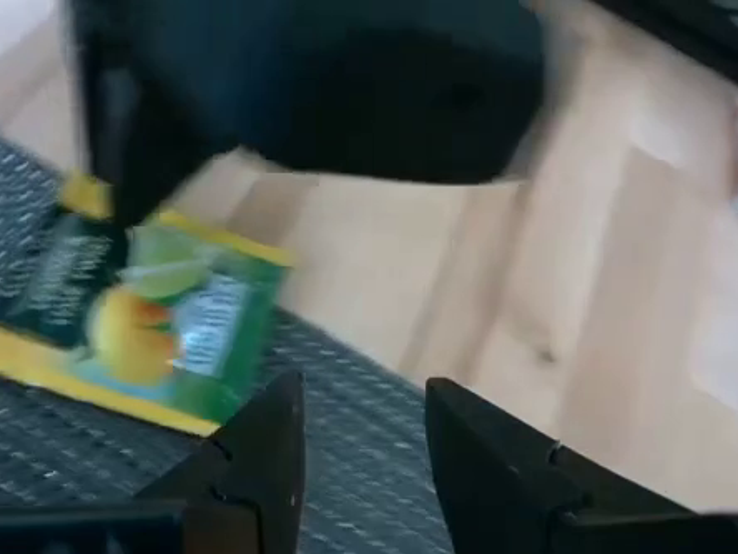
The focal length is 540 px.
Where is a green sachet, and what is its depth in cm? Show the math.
Pixel: (128, 325)
Edge pixels: (22, 268), (260, 357)
Span in the image = sqrt((260 - 22)^2 + (357 - 268)^2) = 254 px
Real span ≈ 7.7 cm
Distance = focal length * real span / span in the image = 540 * 7.7 / 254 = 16.4 cm
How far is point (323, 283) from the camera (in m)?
0.185
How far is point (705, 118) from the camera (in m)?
0.269
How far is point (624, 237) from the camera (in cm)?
22.5
